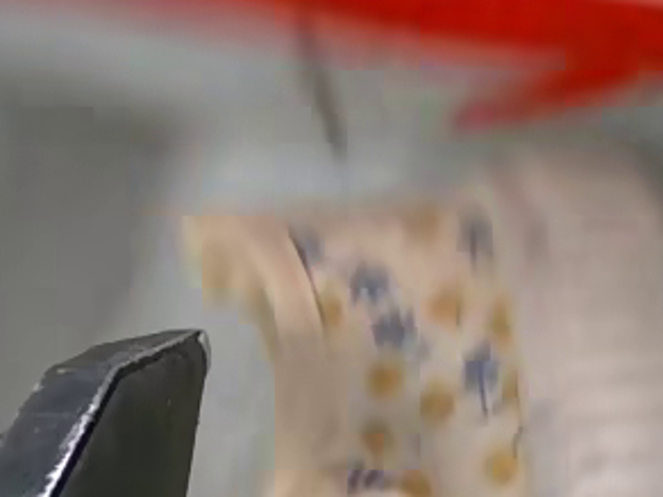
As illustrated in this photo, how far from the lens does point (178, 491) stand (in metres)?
0.09

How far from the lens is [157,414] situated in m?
0.09

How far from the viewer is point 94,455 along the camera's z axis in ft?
0.23

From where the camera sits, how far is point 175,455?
9.2 centimetres

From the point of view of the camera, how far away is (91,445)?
0.227 feet

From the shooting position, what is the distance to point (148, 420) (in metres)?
0.08
